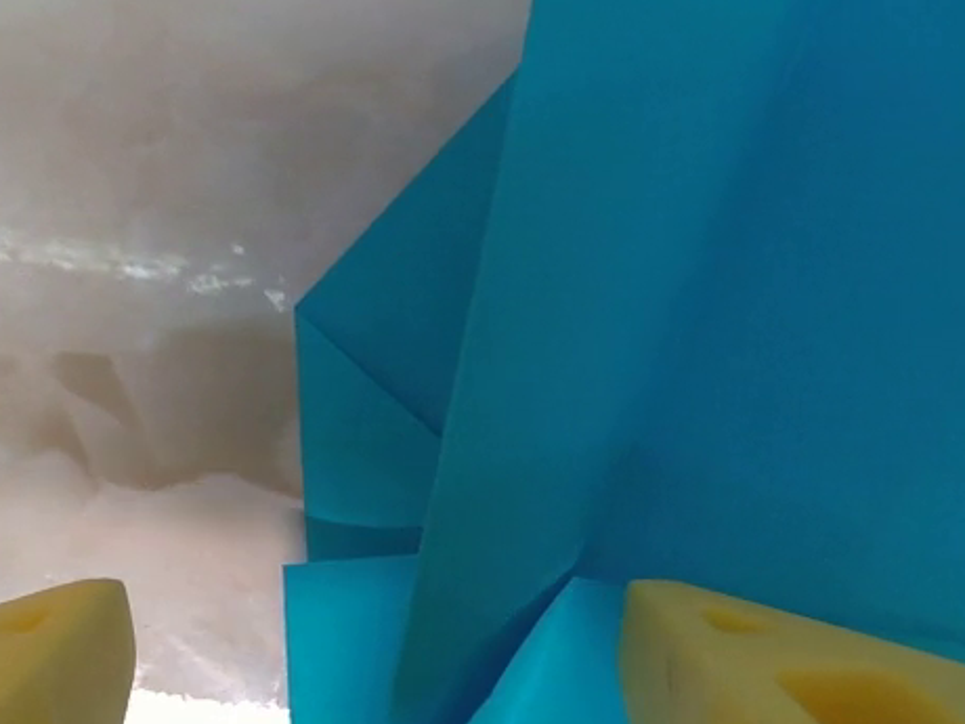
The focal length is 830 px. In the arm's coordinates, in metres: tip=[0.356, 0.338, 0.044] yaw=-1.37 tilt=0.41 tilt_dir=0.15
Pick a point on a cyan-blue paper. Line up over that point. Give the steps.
Cyan-blue paper: at (672, 324)
Where the gripper would land: (370, 528)
Error right in the picture ≈ 0.043 m
Error up in the picture ≈ 0.032 m
Picture right, in the arm's axes = (cos(yaw), sin(yaw)) = (cos(-1.37), sin(-1.37)) = (0.199, -0.980)
Picture up, in the arm's axes = (-sin(yaw), cos(yaw)) = (0.980, 0.199)
Move = error right × picture right + error up × picture up = 0.043 × (0.199, -0.980) + 0.032 × (0.980, 0.199) = (0.040, -0.036) m
Goal = tip + move = (0.356, 0.338) + (0.040, -0.036) = (0.396, 0.302) m
Length of the move = √(0.040² + (-0.036)²) = 0.054 m
Already lined up (within 0.02 m)? 0.054 ≥ 0.02, so no
